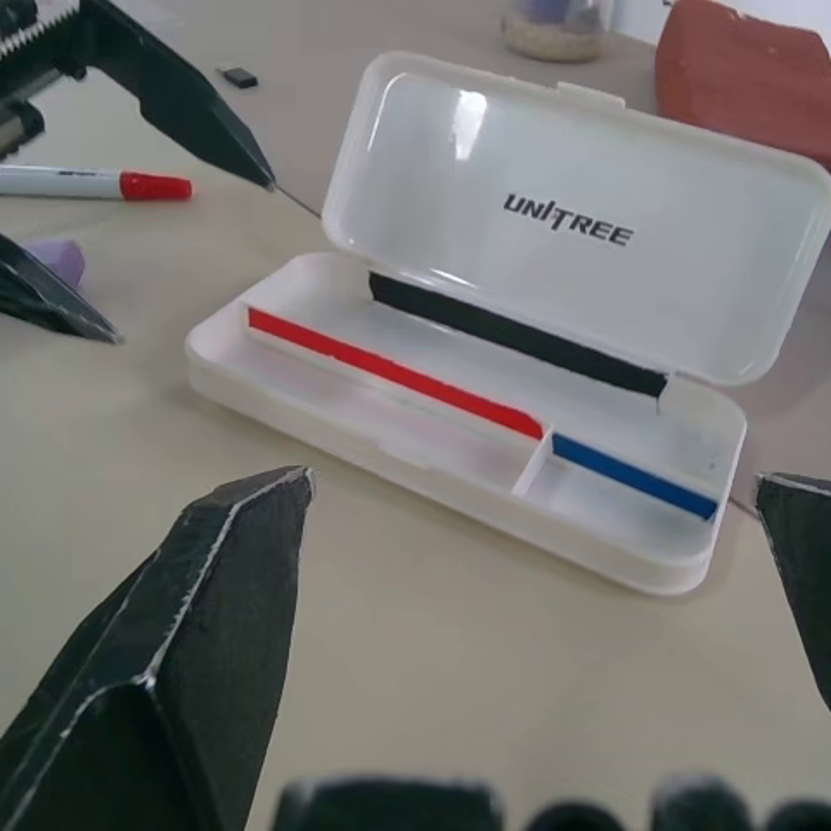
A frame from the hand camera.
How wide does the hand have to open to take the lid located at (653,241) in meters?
Around 0.092 m, I'd say.
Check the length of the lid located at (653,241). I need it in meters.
It measures roughly 0.193 m.
